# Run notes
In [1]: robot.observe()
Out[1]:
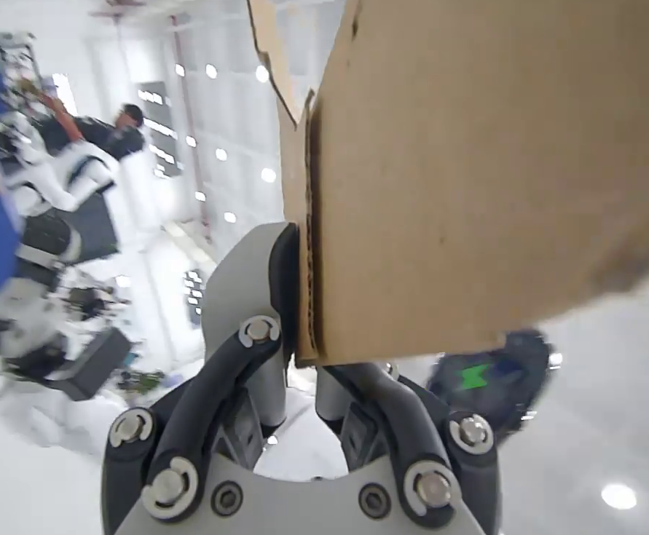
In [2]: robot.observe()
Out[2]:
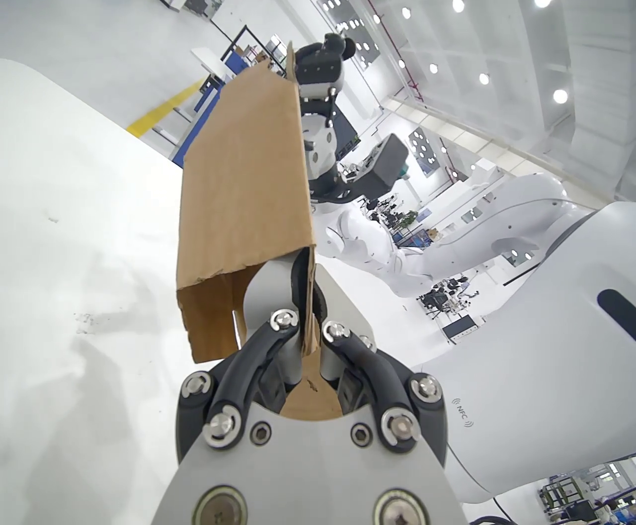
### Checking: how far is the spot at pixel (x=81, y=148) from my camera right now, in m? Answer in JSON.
{"value_m": 0.34}

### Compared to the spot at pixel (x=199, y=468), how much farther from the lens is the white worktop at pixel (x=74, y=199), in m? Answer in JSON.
{"value_m": 0.24}

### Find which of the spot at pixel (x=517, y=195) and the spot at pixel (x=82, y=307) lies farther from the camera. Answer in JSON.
{"value": "spot at pixel (x=517, y=195)"}

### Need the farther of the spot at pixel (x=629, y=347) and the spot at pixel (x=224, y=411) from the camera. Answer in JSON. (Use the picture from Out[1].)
{"value": "spot at pixel (x=629, y=347)"}

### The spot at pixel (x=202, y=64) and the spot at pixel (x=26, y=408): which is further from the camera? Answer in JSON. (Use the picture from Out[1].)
{"value": "spot at pixel (x=202, y=64)"}

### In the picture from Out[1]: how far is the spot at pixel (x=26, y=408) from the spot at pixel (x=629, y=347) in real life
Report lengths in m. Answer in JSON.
{"value_m": 5.28}

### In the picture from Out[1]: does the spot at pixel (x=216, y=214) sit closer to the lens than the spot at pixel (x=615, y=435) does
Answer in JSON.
{"value": false}

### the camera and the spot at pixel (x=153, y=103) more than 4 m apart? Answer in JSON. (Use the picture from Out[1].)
{"value": true}

